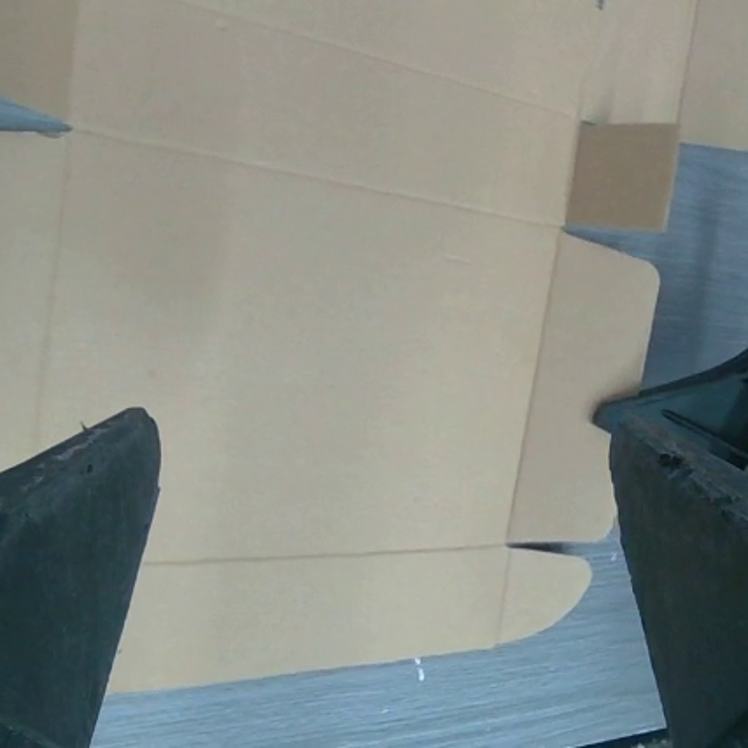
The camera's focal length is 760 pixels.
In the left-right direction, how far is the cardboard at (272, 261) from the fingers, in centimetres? Close to 5.3 cm left.
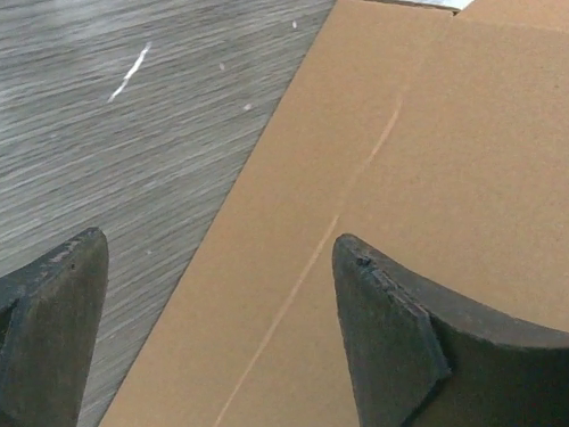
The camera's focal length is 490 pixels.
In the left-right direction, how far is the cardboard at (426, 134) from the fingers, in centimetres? Close to 7.5 cm right.
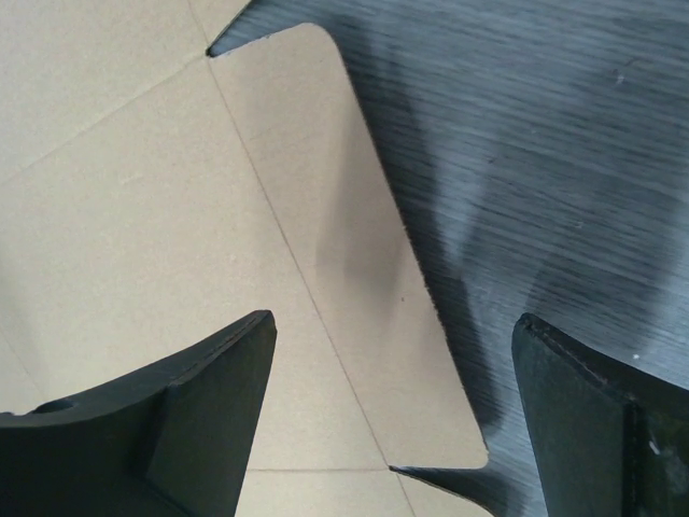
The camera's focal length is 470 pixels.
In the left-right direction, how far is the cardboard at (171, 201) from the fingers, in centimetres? Close to 9.2 cm left.
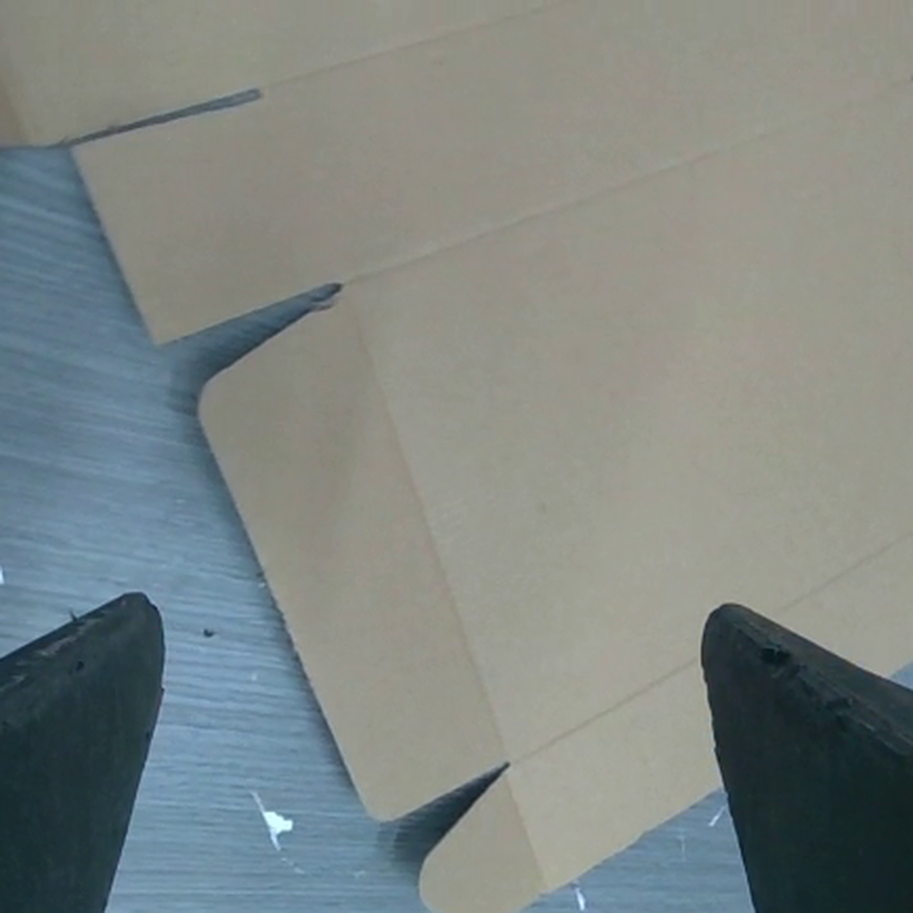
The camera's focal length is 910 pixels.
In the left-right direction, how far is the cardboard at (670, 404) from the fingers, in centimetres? Close to 8.6 cm right.
